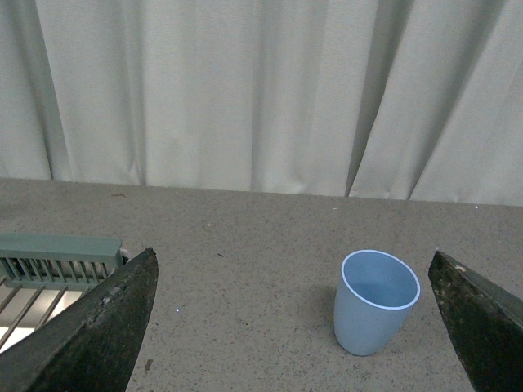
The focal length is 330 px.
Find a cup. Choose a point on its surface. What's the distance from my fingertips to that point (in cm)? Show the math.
Where the fingertips would meet: pixel (294, 260), depth ≈ 10.2 cm
Cup: pixel (378, 290), depth ≈ 37.8 cm
Ahead = object depth − fingertip depth = 37.8 − 10.2 = 27.6 cm
Right of the fingertips ≈ 12.7 cm
Down from the fingertips ≈ 8.5 cm
Distance = √(ahead² + right² + down²) = √(27.6² + 12.7² + 8.5²) = 31.5 cm
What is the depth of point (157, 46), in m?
0.497
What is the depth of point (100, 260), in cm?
43.9
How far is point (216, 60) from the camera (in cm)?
50.4
